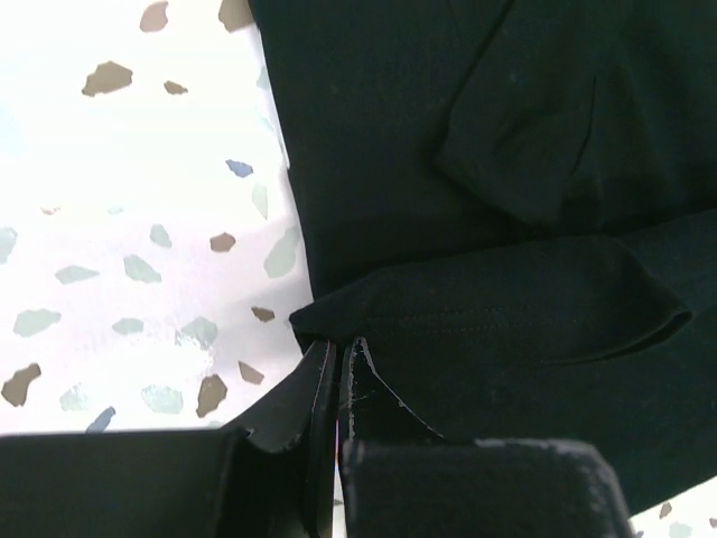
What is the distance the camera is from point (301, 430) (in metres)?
0.07

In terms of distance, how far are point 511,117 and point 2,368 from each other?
23.2 cm

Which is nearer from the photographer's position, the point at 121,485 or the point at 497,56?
the point at 121,485

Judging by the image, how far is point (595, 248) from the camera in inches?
7.44

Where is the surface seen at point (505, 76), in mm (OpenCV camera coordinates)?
(59, -82, 182)

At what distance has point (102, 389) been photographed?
0.18 metres

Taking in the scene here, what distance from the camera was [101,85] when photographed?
6.37 inches

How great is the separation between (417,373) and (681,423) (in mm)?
154

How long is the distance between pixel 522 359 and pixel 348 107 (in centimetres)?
13.1

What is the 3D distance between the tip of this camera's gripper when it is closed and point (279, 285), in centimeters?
5.5

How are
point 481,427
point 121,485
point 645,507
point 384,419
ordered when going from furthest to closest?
point 645,507
point 481,427
point 384,419
point 121,485

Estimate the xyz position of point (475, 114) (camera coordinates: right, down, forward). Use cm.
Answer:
(4.6, -6.6, 18.2)

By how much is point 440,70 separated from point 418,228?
0.07 m

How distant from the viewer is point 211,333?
18.8 centimetres

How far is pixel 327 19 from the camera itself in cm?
16.8

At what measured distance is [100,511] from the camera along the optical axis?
3.0 cm

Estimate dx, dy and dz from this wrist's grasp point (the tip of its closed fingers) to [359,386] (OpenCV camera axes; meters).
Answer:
(0.007, 0.001, -0.051)

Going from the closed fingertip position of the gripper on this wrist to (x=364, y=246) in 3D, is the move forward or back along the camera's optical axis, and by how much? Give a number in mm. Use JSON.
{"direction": "forward", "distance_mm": 40}

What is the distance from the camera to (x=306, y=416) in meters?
0.08

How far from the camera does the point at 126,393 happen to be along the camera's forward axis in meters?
0.18

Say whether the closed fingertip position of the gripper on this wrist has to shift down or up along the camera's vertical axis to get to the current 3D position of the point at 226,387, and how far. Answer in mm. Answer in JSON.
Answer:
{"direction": "down", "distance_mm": 27}

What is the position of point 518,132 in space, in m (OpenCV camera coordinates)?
(0.065, -0.060, 0.186)

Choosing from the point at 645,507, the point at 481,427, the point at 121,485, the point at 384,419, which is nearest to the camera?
the point at 121,485

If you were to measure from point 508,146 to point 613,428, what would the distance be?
0.15 metres

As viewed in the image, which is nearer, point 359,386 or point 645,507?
point 359,386

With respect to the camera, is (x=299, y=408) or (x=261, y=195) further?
(x=261, y=195)

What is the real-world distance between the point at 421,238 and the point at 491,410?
85mm
